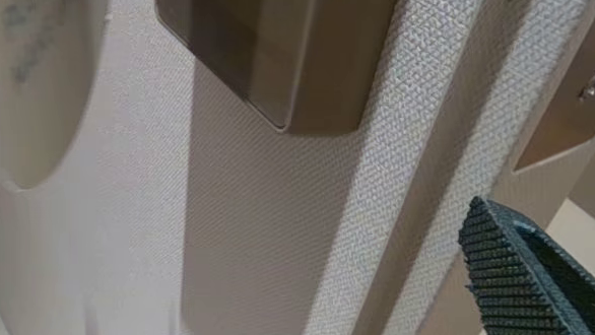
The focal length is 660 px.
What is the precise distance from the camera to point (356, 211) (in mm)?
196

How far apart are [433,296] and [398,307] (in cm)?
1.1

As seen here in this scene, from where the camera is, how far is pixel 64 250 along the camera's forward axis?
51.0 centimetres

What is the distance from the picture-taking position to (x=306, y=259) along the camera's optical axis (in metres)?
0.23

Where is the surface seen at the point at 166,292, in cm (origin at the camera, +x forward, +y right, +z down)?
(34.7, -7.1, 6.8)

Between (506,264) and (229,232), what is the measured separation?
0.17 metres

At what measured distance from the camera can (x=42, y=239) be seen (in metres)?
0.57

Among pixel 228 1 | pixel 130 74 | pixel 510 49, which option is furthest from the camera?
pixel 130 74

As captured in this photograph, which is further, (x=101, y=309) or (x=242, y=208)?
(x=101, y=309)

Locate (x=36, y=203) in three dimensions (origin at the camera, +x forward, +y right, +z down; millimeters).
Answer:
(543, -228, 30)

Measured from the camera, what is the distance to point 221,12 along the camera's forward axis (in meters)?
0.18

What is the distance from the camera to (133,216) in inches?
13.87

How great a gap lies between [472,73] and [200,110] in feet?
0.41

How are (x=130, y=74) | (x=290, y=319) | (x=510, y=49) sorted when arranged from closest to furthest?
(x=510, y=49), (x=290, y=319), (x=130, y=74)

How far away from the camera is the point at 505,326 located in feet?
0.36

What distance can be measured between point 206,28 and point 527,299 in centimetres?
11.8

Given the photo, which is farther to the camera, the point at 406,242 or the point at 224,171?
the point at 224,171

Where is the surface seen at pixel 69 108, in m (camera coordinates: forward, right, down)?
(0.385, -0.138, -0.037)

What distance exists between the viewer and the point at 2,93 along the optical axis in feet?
1.70

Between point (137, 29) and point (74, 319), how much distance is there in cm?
37.1

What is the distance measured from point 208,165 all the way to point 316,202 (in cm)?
6.6

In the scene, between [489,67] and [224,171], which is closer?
[489,67]

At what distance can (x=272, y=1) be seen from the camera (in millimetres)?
160
